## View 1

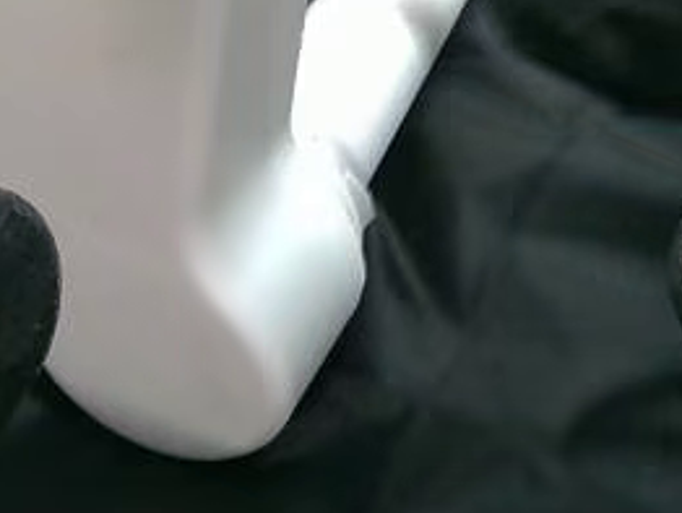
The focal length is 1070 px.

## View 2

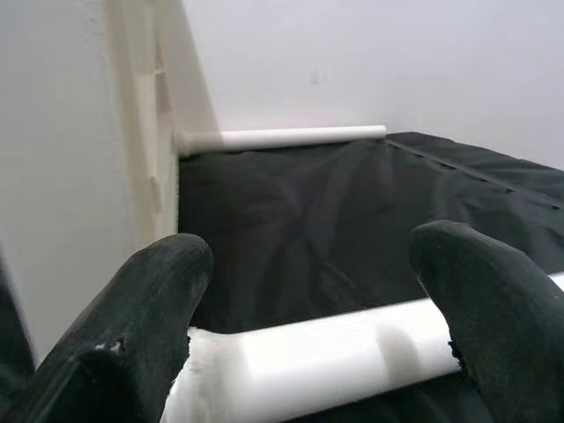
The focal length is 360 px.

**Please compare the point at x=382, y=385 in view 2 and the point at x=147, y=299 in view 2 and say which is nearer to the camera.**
The point at x=147, y=299 in view 2.

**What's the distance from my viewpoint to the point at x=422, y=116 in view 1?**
28 centimetres.

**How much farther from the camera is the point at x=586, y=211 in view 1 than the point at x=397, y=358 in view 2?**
12 centimetres.

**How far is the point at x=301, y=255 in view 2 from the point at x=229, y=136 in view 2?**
37 centimetres.

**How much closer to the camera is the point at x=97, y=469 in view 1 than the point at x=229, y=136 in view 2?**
42 centimetres.

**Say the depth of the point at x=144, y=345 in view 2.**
6 centimetres.

